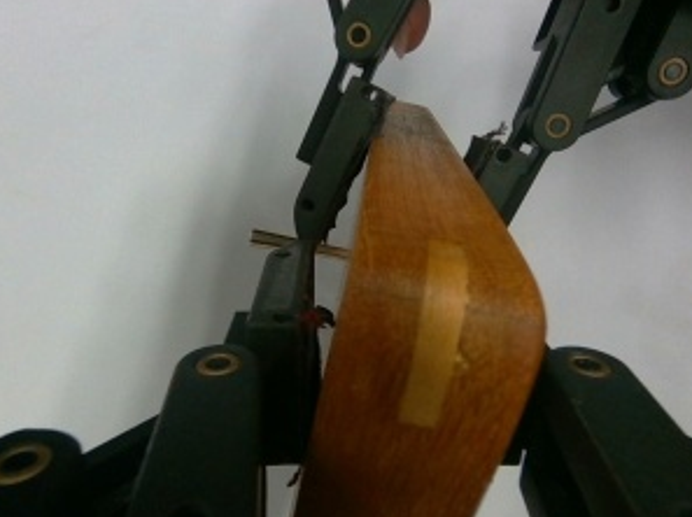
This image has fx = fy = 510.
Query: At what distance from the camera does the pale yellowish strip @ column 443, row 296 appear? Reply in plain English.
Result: The camera is 6.0 centimetres from the pale yellowish strip @ column 443, row 296.
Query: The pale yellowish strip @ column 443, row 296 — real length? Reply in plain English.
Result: 2.3 centimetres or so.
